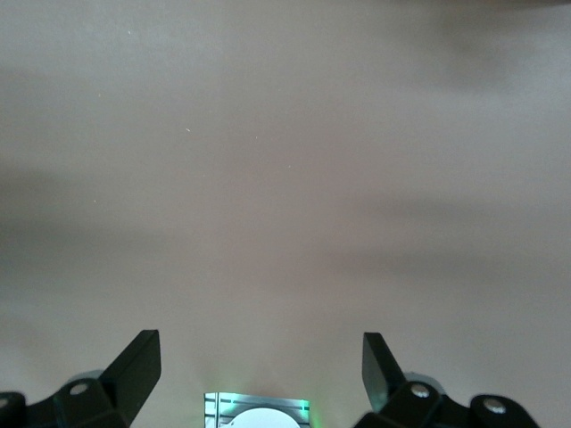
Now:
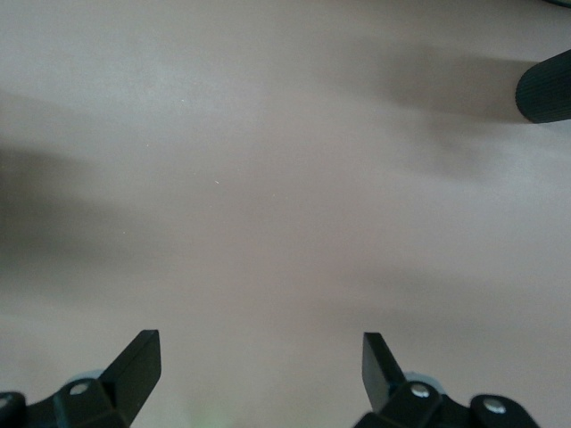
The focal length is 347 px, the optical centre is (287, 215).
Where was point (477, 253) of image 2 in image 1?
[503, 179]
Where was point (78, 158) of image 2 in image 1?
[23, 120]
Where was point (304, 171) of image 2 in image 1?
[289, 104]
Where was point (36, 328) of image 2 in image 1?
[26, 311]
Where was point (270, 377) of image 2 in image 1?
[280, 336]
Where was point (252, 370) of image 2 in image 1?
[260, 331]
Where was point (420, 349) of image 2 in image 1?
[441, 291]
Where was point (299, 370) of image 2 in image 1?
[309, 326]
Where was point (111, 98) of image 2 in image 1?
[43, 40]
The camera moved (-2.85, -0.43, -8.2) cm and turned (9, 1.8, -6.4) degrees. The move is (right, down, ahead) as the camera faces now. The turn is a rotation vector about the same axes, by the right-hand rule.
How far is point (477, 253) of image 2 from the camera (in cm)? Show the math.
Same point in image 1: (503, 179)
Lens distortion: small
Corrected for the turn = (503, 179) rotated by (-9, -1.8, 6.4) degrees = (488, 257)
Shift in x = 488 − 477 = 11 px
Pixels from centre = 488 − 287 = 201 px
Depth = (focal length × move right − pixels from centre × move ahead) ÷ shift = (347 × (-2.85) − 201 × (-8.2)) ÷ 11 = (-988.95 − (-1648.2)) ÷ 11 = 659.25 ÷ 11 = 59.9 cm
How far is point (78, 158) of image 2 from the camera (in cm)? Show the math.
Same point in image 1: (23, 120)
Lens distortion: small
Corrected for the turn = (23, 120) rotated by (-9, -1.8, 6.4) degrees = (25, 146)
Shift in x = 25 − 78 = -53 px
Pixels from centre = 25 − 287 = -262 px
Depth = (focal length × move right − pixels from centre × move ahead) ÷ shift = (347 × (-2.85) − (-262) × (-8.2)) ÷ (-53) = (-988.95 − 2148.4) ÷ (-53) = -3137.35 ÷ (-53) = 59.2 cm
